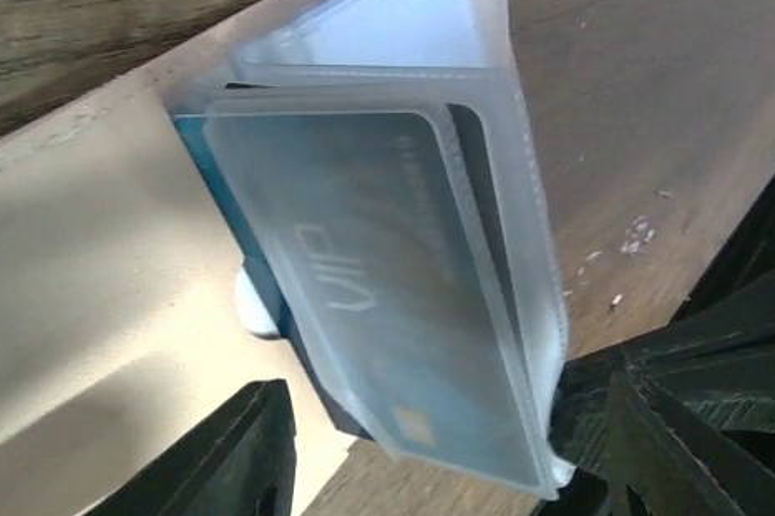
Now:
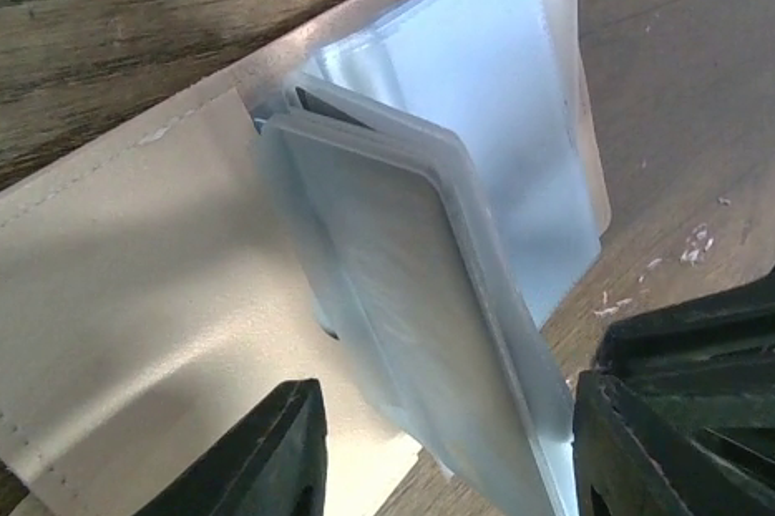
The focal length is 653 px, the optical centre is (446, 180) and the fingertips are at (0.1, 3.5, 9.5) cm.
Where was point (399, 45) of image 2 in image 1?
[322, 43]
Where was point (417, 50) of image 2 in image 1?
[342, 48]
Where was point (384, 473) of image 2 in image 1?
[315, 472]
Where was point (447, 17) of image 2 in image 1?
[371, 15]
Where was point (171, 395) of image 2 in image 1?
[97, 405]
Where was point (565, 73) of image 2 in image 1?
[496, 69]
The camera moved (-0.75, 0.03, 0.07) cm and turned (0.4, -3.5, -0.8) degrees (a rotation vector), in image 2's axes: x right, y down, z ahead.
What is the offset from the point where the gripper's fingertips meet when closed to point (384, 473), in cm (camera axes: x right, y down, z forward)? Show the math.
Match in image 1: (315, 472)
Lens distortion: small
Corrected for the turn = (315, 472) rotated by (-0.4, 3.5, 0.8) degrees = (352, 473)
Disparity in x = 352 - 384 = -32 px
Pixels from centre = 352 - 446 = -94 px
Depth = (focal length × move right - pixels from centre × move ahead) / disparity = (653 × (-0.75) - (-94) × 0.07) / (-32) = (-489.75 - (-6.58)) / (-32) = -483.17 / (-32) = 15.1 cm
Right of the camera = (x - centre x) × depth / focal length = (384 - 446) × 15.1 / 653 = -1.4 cm
Down from the camera = (y - centre y) × depth / focal length = (473 - 180) × 15.1 / 653 = 6.8 cm
From the fingertips = (right, down, depth) - fingertips = (-1.4, 6.8, 15.1) - (0.1, 3.5, 9.5) = (-1.5, 3.3, 5.6) cm
Between the fingers? no
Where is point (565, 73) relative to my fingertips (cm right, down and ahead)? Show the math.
Match in image 1: (496, 69)
Lens distortion: small
Corrected for the turn = (496, 69) rotated by (-0.4, 3.5, 0.8) degrees = (538, 74)
Disparity in x = 538 - 565 = -27 px
Pixels from centre = 538 - 446 = 92 px
Depth = (focal length × move right - pixels from centre × move ahead) / disparity = (653 × (-0.75) - 92 × 0.07) / (-27) = (-489.75 - 6.44) / (-27) = -496.19 / (-27) = 18.4 cm
Right of the camera = (x - centre x) × depth / focal length = (565 - 446) × 18.4 / 653 = 3.4 cm
Down from the camera = (y - centre y) × depth / focal length = (73 - 180) × 18.4 / 653 = -3.0 cm
From the fingertips = (right, down, depth) - fingertips = (3.4, -3.0, 18.4) - (0.1, 3.5, 9.5) = (3.3, -6.5, 8.9) cm
Between the fingers? no
